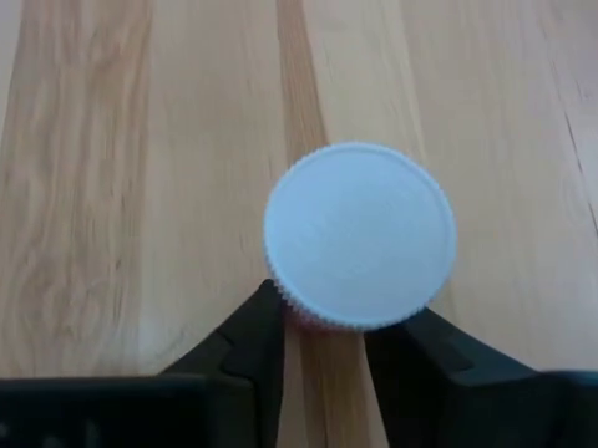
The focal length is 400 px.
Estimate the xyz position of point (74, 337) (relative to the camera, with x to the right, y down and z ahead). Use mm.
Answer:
(-61, 31, 106)

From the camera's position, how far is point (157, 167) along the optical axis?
12.2cm

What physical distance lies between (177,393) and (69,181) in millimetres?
107

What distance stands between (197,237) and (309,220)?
6.5 cm

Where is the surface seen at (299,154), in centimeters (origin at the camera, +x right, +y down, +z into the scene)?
(0.0, -2.1, 12.5)

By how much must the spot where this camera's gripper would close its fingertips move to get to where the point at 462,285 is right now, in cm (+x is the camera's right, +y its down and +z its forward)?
(4.0, -0.3, 0.4)

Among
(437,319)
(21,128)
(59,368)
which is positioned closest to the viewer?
(437,319)

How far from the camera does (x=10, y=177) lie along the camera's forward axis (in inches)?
4.70

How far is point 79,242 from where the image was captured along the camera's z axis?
0.114m

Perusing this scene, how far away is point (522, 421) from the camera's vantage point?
0.141 ft

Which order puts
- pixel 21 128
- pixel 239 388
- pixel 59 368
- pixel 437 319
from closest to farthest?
pixel 239 388, pixel 437 319, pixel 59 368, pixel 21 128

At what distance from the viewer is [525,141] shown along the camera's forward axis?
0.129 metres

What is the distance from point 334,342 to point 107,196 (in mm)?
79

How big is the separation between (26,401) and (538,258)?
0.124 metres

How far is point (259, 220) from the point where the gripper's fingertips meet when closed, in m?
0.028

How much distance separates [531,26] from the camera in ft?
0.472

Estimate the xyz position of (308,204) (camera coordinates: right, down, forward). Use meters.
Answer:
(0.001, -0.003, 0.059)

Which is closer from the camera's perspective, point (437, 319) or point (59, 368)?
point (437, 319)

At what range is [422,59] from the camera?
13.8cm

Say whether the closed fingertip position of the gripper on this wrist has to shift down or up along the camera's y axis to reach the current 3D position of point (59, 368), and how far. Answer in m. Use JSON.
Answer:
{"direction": "down", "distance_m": 0.018}

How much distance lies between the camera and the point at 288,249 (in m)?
0.058

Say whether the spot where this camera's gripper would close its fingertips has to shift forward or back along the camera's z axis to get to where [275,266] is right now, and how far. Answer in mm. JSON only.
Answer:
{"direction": "back", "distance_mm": 52}

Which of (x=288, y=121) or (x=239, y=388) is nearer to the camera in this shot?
(x=239, y=388)

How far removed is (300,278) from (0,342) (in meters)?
0.097

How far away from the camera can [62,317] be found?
4.22 inches

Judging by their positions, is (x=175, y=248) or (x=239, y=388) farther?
(x=175, y=248)

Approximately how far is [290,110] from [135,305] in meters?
0.076
